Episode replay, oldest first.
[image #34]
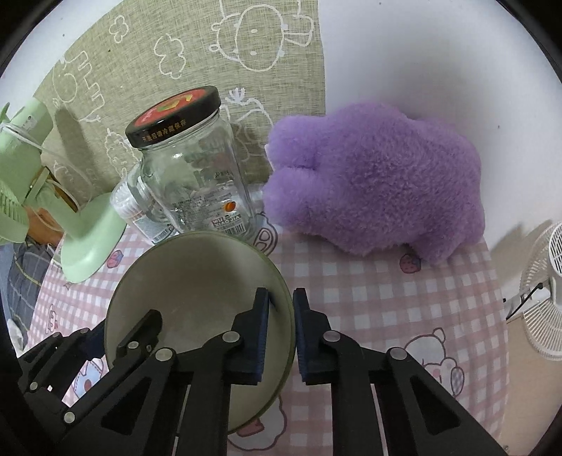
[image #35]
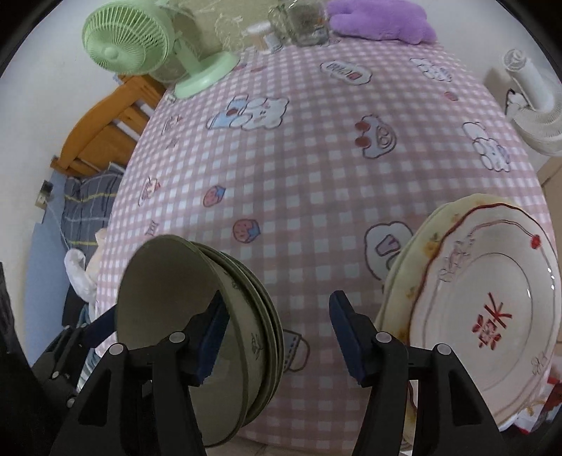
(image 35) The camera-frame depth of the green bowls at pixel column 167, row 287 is 14.0 centimetres.
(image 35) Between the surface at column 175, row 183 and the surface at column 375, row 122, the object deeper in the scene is the surface at column 175, row 183.
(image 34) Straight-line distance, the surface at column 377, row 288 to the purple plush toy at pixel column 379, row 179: 9.1 centimetres.
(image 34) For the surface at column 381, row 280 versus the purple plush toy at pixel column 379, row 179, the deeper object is the surface at column 381, row 280.
